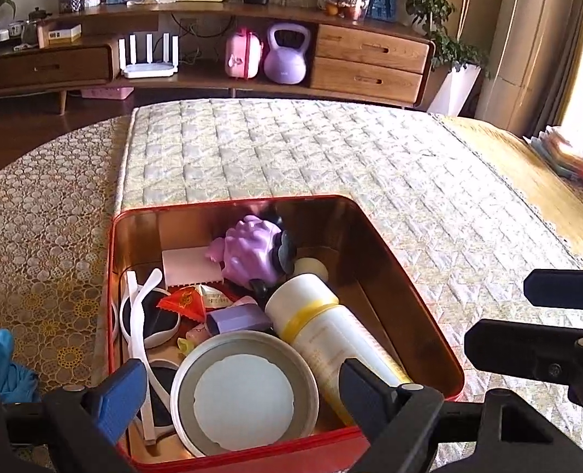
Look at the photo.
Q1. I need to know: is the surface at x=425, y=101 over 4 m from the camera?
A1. no

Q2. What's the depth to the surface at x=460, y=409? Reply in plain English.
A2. The camera is 0.090 m from the surface at x=460, y=409.

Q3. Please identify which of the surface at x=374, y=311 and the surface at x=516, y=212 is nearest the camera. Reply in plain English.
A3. The surface at x=374, y=311, by the look of it.

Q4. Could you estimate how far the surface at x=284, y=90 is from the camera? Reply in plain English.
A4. The surface at x=284, y=90 sits about 1.644 m away.

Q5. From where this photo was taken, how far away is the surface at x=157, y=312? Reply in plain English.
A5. Roughly 0.246 m from the viewpoint.

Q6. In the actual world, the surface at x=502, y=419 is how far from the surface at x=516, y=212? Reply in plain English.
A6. That's roughly 0.474 m.

